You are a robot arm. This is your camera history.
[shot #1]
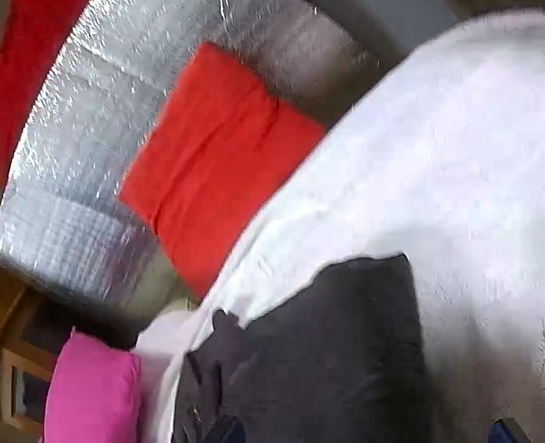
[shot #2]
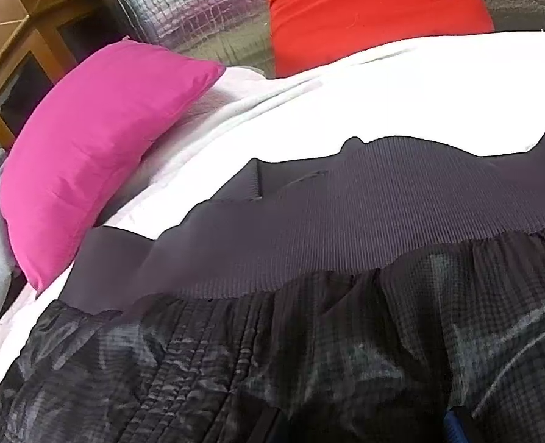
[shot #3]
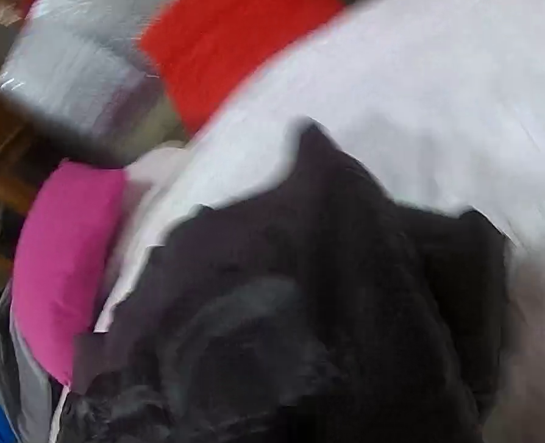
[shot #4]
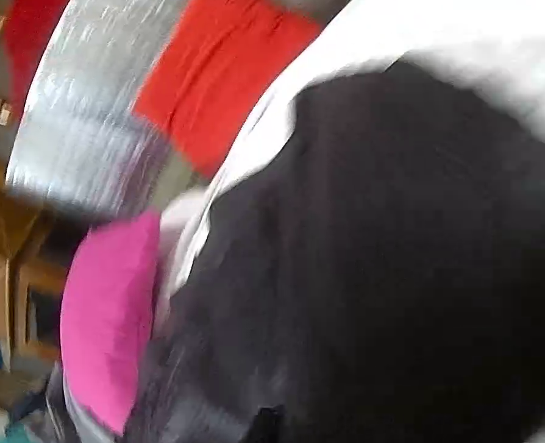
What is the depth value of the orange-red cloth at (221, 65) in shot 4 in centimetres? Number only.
73.6

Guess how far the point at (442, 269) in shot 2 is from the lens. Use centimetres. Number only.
12.0

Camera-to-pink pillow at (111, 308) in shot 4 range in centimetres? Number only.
55.5

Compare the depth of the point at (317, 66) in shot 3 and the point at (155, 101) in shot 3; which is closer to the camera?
point at (317, 66) in shot 3

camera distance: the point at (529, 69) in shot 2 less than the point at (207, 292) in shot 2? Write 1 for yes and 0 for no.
0

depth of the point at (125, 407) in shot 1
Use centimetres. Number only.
45.3

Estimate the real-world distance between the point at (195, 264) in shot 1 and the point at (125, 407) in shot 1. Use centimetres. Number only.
30.5

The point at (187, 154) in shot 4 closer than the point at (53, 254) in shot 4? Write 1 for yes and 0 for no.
1

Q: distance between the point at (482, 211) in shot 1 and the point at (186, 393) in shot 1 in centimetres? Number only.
36.5

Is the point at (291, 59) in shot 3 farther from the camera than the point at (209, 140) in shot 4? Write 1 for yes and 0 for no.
0

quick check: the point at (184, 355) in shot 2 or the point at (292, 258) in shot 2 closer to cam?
point at (184, 355) in shot 2

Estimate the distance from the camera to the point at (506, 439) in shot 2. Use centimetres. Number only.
7.8

